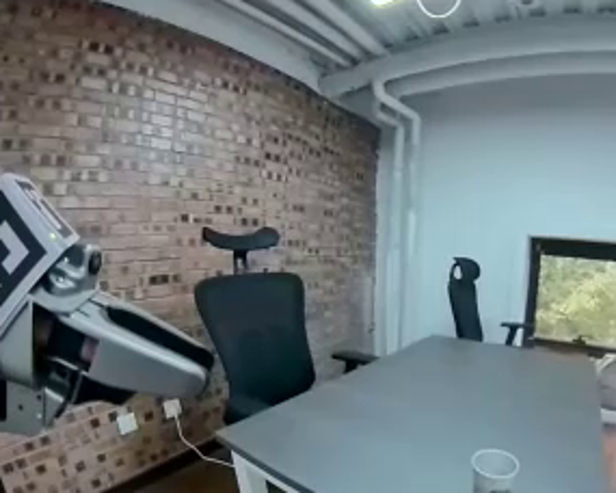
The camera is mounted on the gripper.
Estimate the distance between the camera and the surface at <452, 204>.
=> That's 2.4 m.
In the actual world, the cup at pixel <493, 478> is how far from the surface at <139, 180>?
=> roughly 1.7 m
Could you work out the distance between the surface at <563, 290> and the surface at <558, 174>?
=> Just about 0.8 m.
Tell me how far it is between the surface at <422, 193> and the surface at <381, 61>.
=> ~1.0 m
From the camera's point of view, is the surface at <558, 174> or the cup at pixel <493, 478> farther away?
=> The surface at <558, 174>, by depth.
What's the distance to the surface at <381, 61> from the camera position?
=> The surface at <381, 61> sits about 2.3 m away.
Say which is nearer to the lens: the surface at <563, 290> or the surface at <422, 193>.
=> Closer: the surface at <563, 290>
